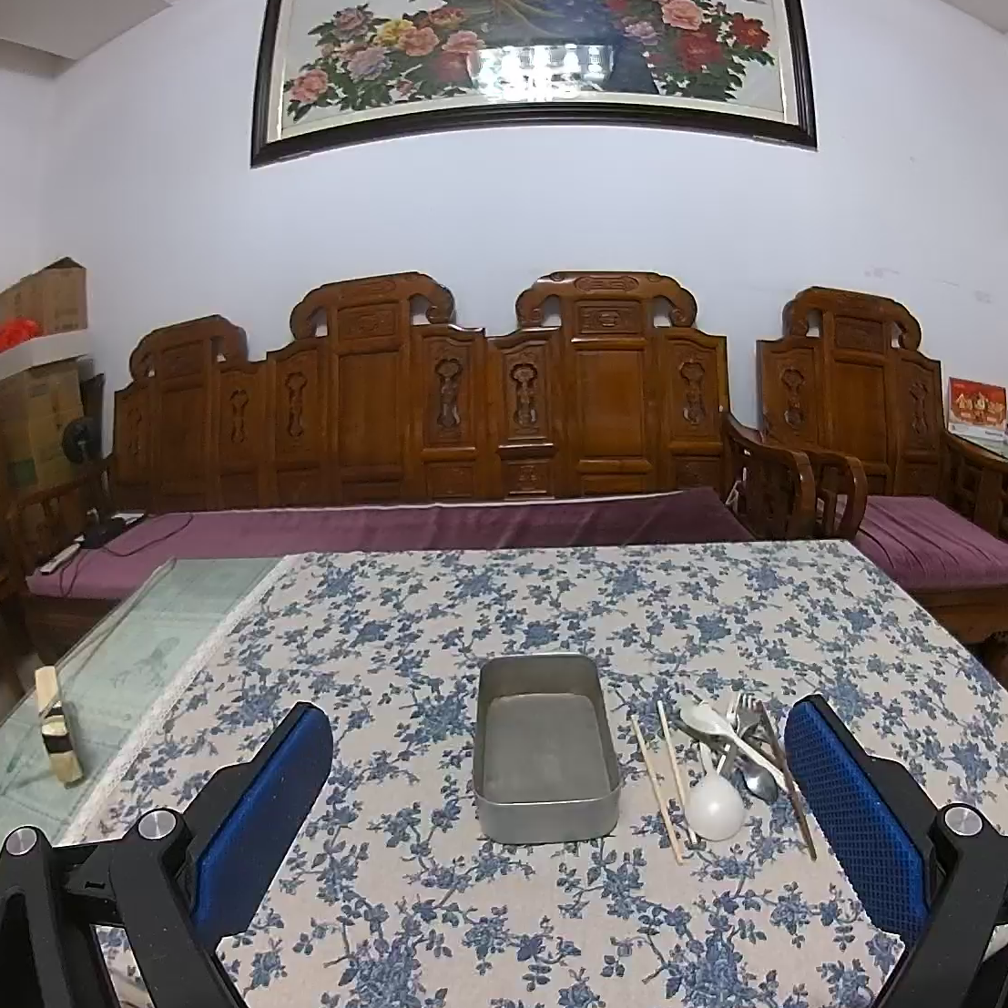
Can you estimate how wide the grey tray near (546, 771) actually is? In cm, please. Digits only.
13.7
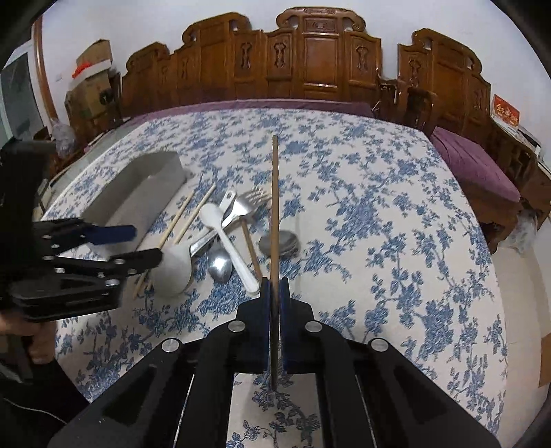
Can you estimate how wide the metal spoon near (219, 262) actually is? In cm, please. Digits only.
3.1
